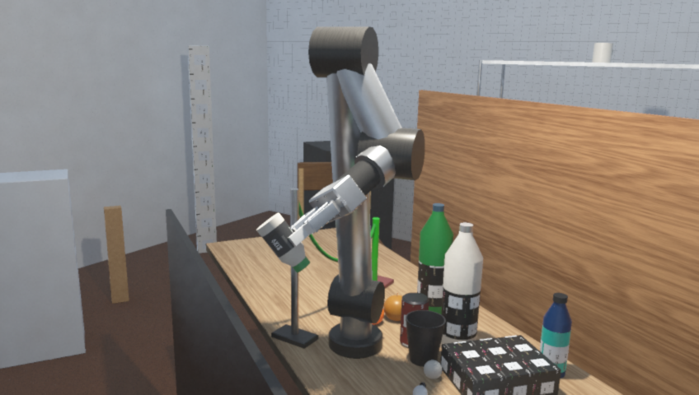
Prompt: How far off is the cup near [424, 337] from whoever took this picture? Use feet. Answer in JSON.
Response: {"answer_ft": 4.1}

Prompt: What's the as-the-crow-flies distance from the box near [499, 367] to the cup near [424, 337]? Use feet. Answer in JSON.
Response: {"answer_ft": 0.6}

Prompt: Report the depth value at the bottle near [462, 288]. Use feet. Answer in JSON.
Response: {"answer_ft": 4.2}

